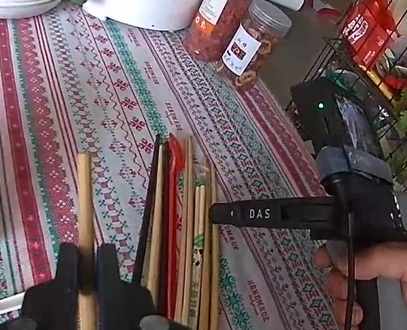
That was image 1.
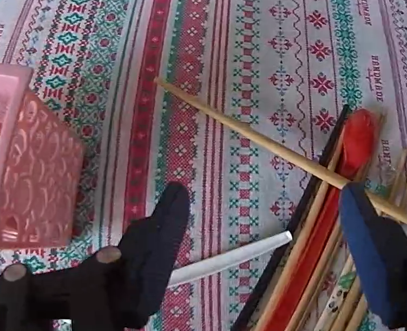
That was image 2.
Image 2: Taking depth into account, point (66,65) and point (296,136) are 6.7 in apart.
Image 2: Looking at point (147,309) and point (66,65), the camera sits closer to point (147,309).
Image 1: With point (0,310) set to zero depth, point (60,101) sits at 5.4 in.
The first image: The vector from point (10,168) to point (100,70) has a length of 6.8 in.
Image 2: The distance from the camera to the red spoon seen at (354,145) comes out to 8.0 in.
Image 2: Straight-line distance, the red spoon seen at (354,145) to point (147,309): 6.9 in.
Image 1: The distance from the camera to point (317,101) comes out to 9.2 in.
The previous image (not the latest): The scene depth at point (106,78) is 15.4 in.
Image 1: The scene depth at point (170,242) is 11.7 in.
